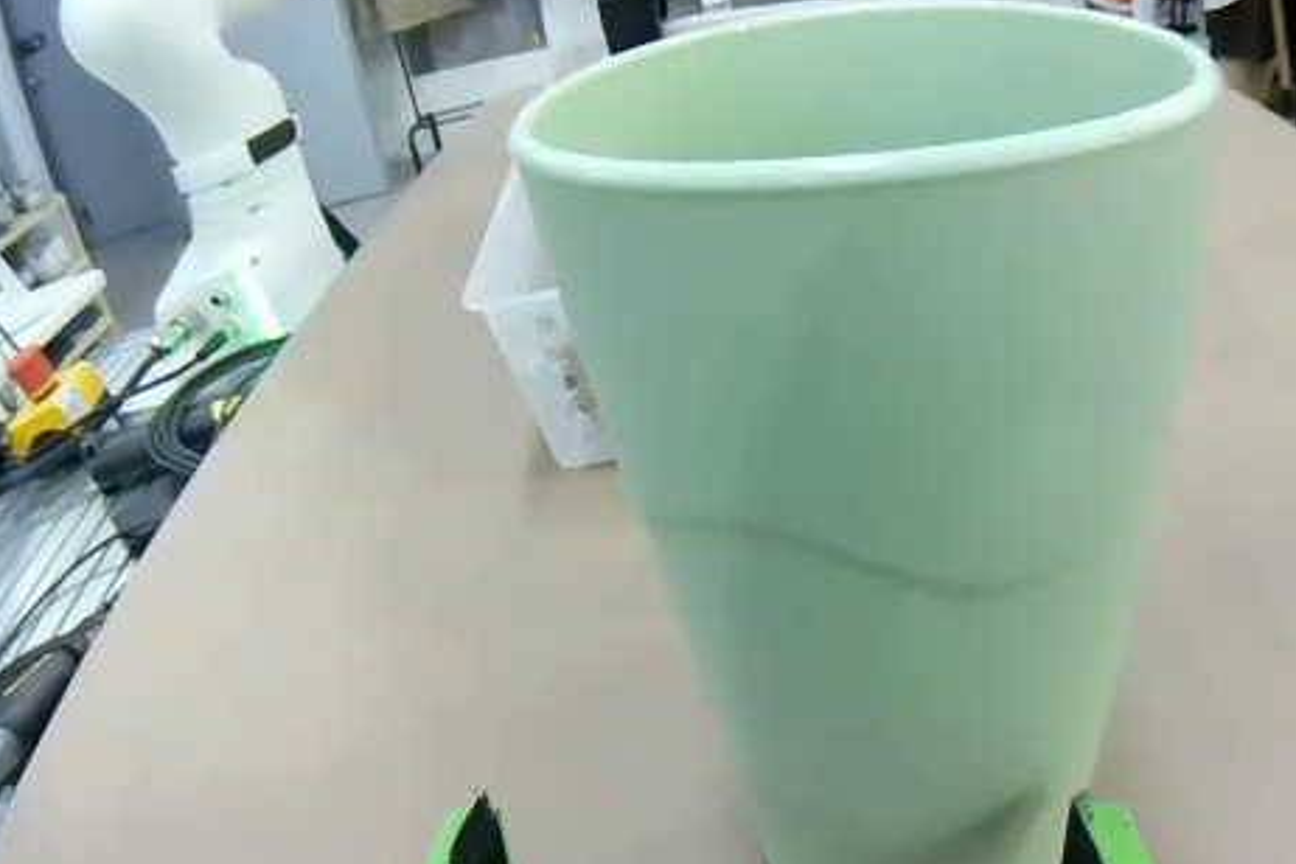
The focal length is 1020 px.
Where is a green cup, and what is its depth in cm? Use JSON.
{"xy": [887, 455], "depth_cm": 10.7}
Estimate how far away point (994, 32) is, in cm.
14.3
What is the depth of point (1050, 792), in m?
0.160
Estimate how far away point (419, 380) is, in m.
0.417
